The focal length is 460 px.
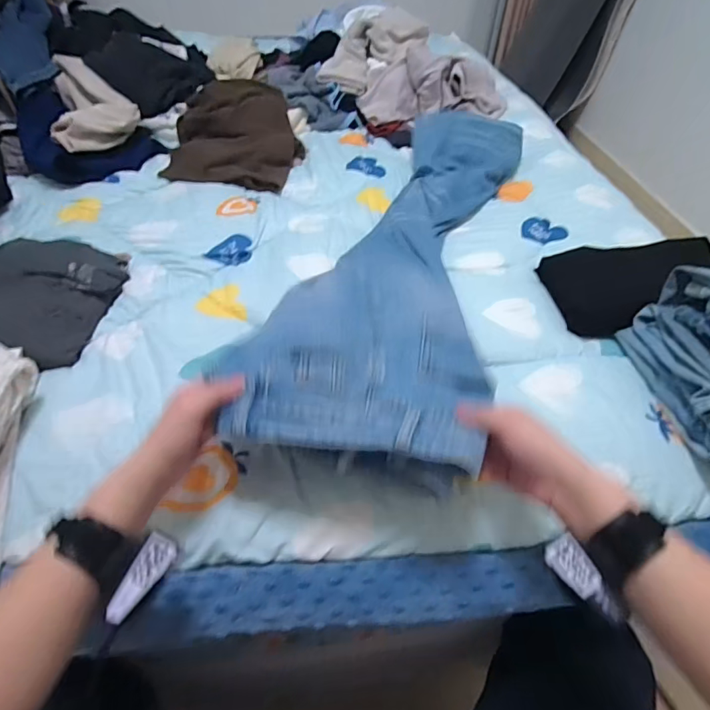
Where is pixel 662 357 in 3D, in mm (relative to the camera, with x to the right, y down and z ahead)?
(396, 3, 588)

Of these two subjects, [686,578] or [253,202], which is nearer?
[686,578]

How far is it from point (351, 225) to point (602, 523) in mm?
640

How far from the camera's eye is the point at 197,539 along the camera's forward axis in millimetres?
460

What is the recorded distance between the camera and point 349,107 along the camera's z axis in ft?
3.690

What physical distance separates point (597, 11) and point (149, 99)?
1.833m

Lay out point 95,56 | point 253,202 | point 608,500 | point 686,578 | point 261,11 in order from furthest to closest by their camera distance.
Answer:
point 261,11, point 95,56, point 253,202, point 608,500, point 686,578

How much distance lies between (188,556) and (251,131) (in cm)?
89.8

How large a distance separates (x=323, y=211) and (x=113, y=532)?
66.6 centimetres

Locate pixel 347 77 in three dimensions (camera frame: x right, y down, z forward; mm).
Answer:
(-19, -691, 1138)

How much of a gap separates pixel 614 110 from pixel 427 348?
2.096 meters

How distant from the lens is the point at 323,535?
18.65 inches

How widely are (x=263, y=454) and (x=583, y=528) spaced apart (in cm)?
32.4

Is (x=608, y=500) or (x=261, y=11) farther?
(x=261, y=11)

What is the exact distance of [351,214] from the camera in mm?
868

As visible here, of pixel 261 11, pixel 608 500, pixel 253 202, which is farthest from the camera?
pixel 261 11

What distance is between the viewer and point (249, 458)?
510mm

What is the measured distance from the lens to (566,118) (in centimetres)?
221.9

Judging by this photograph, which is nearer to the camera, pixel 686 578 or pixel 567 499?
pixel 686 578

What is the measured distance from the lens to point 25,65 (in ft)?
2.907

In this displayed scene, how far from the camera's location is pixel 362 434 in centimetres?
42.1

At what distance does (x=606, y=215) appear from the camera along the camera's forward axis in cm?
86.6

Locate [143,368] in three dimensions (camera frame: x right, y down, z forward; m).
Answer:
(-0.272, 0.017, 0.588)
